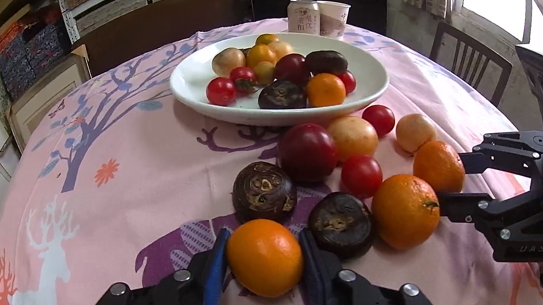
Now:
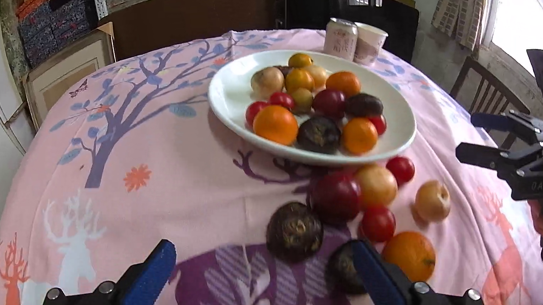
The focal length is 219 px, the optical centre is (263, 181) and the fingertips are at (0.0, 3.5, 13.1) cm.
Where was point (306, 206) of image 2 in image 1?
[272, 165]
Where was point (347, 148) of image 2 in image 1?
[314, 105]
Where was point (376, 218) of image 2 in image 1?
[357, 167]
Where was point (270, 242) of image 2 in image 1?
[237, 210]
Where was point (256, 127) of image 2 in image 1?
[212, 98]
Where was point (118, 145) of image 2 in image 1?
[91, 148]
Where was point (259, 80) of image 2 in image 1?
[219, 62]
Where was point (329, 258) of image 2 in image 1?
[308, 220]
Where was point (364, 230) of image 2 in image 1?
[345, 184]
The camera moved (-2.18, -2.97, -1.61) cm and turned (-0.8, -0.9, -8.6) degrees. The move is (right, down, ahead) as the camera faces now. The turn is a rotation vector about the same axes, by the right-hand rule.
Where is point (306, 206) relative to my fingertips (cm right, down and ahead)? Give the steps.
In image 1: (272, 165)
Lens distortion: small
Corrected for the turn = (272, 165) rotated by (0.8, 0.9, 8.6) degrees = (278, 164)
Shift in y = 164 - 206 = -42 px
Pixels from centre = 164 - 181 = -17 px
Depth = (focal length · move down - pixels from centre · move ahead) / shift = (219 · (-2.97) - (-17) · (-1.61)) / (-42) = (-650.43 - 27.37) / (-42) = -677.8 / (-42) = 16.1 cm
Right of the camera = (x - centre x) · depth / focal length = (306 - 263) · 16.1 / 219 = 3.2 cm
Down from the camera = (y - centre y) · depth / focal length = (206 - 181) · 16.1 / 219 = 1.8 cm
Offset = (right, down, depth) - fingertips = (3.2, 1.8, 16.1) - (0.0, 3.5, 13.1) = (3.2, -1.7, 3.0) cm
Is that point where the fingertips would close? no
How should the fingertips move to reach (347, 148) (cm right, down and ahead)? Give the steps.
In image 1: (314, 105)
Lens distortion: small
Corrected for the turn = (314, 105) rotated by (0.8, 0.9, 8.6) degrees = (329, 110)
Shift in y = 110 - 148 = -38 px
Pixels from centre = 110 - 181 = -71 px
Depth = (focal length · move down - pixels from centre · move ahead) / shift = (219 · (-2.97) - (-71) · (-1.61)) / (-38) = (-650.43 - 114.31) / (-38) = -764.74 / (-38) = 20.1 cm
Right of the camera ≈ 8.2 cm
Down from the camera ≈ -3.2 cm
Offset = (right, down, depth) - fingertips = (8.2, -3.2, 20.1) - (0.0, 3.5, 13.1) = (8.2, -6.7, 7.0) cm
Is that point where the fingertips would close? no
